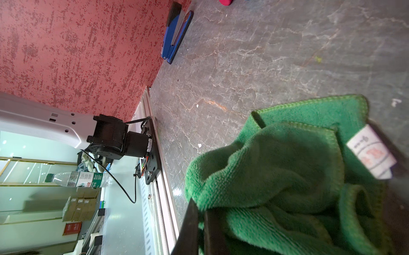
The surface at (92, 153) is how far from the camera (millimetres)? 313
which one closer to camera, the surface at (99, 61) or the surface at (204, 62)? surface at (204, 62)
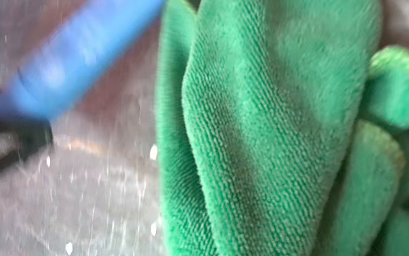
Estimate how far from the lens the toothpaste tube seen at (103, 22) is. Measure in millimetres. 194
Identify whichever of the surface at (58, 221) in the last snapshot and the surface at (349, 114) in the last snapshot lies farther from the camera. surface at (58, 221) in the last snapshot
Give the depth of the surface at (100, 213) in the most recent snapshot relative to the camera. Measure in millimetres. 245
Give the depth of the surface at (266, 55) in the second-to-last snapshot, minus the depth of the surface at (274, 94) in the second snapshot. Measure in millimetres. 94
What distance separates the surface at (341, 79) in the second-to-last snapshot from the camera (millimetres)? 130
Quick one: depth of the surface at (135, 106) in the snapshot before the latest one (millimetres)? 672
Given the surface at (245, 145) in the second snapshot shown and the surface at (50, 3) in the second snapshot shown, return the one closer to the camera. surface at (245, 145) in the second snapshot shown
